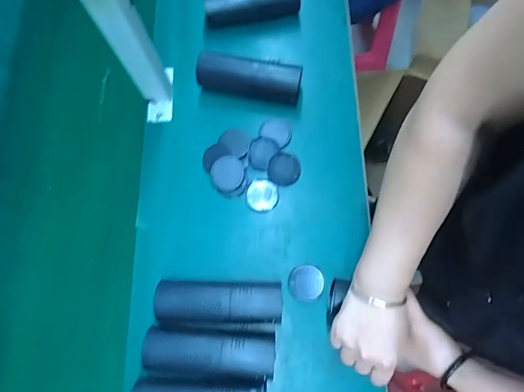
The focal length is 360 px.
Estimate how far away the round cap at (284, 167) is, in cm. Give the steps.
Edge pixels: (284, 152), (284, 186)
True size ≈ 5.2 cm
Size in pixels = 186 − 152 = 34 px
Depth = focal length × true size / size in pixels = 360 × 5.2 / 34 = 55.1 cm
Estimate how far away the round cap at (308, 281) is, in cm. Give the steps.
Edge pixels: (306, 264), (306, 301)
True size ≈ 5.2 cm
Size in pixels = 301 − 264 = 37 px
Depth = focal length × true size / size in pixels = 360 × 5.2 / 37 = 50.6 cm
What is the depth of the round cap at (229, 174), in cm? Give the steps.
Edge pixels: (227, 155), (227, 193)
True size ≈ 5.8 cm
Size in pixels = 193 − 155 = 38 px
Depth = focal length × true size / size in pixels = 360 × 5.8 / 38 = 54.9 cm
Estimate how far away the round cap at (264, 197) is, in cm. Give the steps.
Edge pixels: (262, 179), (262, 212)
True size ≈ 5.0 cm
Size in pixels = 212 − 179 = 33 px
Depth = focal length × true size / size in pixels = 360 × 5.0 / 33 = 54.5 cm
